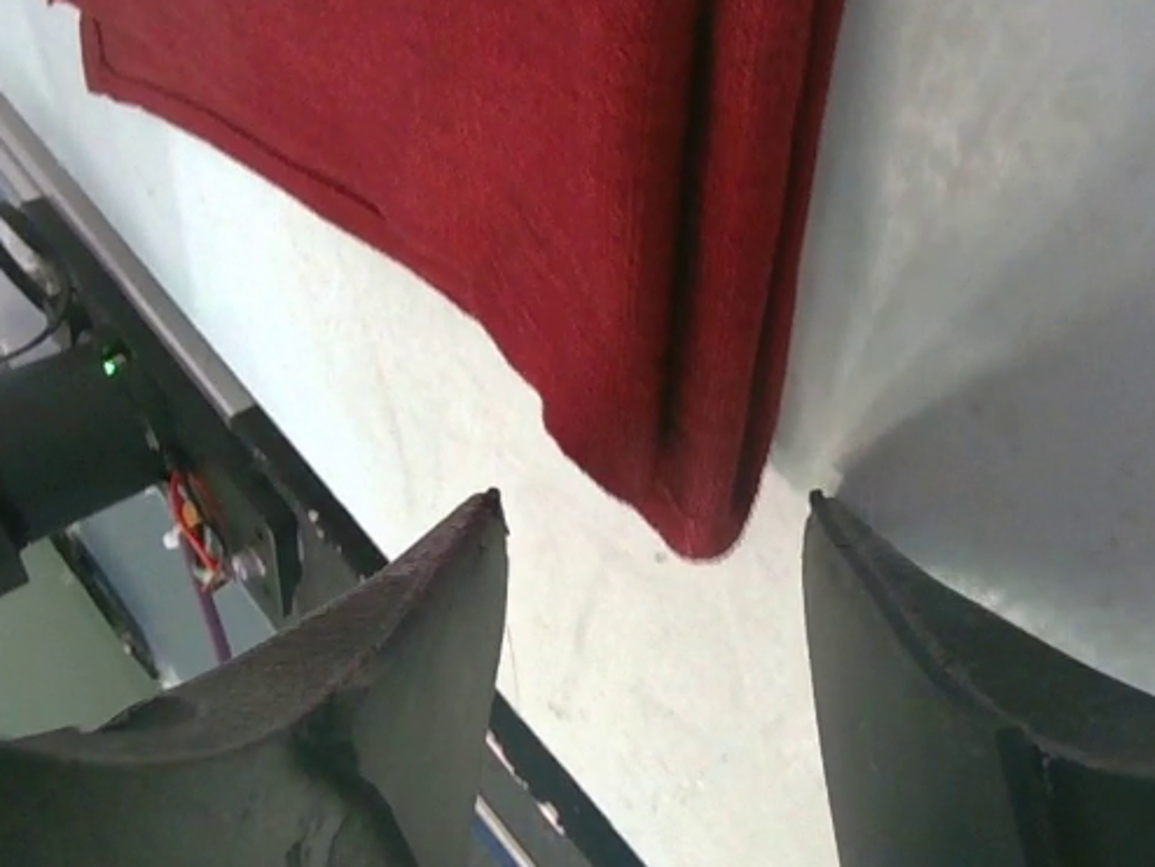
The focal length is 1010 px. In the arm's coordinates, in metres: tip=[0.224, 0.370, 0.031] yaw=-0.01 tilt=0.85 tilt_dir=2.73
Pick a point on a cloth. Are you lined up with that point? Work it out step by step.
Cloth: at (494, 36)
Spot straight below the gripper: (691, 492)
Gap right in the image ≈ -0.041 m
Gap up in the image ≈ 0.061 m
Image right, in the arm's axes = (cos(yaw), sin(yaw)) = (cos(-0.01), sin(-0.01)) = (1.000, -0.010)
Image up, in the arm's axes = (-sin(yaw), cos(yaw)) = (0.010, 1.000)
Move = gap right × image right + gap up × image up = -0.041 × (1.000, -0.010) + 0.061 × (0.010, 1.000) = (-0.040, 0.061) m
Target = tip + move = (0.224, 0.370) + (-0.040, 0.061) = (0.184, 0.431) m
Distance to move = √((-0.040)² + 0.061²) = 0.073 m
Lined up (within 0.02 m)? 0.073 ≥ 0.02, so no
